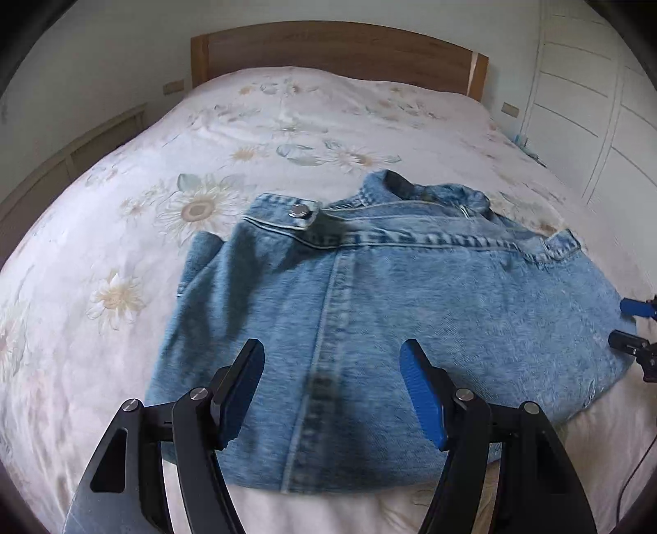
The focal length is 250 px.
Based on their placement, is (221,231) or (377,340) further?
(221,231)

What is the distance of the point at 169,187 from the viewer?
33.3 centimetres

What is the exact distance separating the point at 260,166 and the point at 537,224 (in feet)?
1.611

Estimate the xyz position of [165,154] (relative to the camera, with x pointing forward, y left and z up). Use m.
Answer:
(0.454, 0.389, 0.288)

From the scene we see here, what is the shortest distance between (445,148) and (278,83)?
716 mm

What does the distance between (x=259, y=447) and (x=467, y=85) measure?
1891mm

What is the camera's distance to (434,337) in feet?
0.522

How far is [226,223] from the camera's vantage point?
270 millimetres

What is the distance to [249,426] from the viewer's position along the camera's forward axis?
120 mm

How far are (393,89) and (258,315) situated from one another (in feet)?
3.919

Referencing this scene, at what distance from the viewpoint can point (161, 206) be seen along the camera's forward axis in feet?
0.966

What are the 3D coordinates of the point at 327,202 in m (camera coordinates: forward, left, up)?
(0.307, 0.003, 0.093)

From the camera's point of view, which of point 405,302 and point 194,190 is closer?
point 405,302

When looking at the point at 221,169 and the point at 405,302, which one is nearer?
the point at 405,302

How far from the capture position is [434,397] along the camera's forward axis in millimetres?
73

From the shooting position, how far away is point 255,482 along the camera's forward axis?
0.096 m

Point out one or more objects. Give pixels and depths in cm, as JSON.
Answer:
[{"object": "bed", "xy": [122, 255], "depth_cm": 22.5}]

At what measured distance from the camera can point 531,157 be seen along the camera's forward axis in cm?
118.5
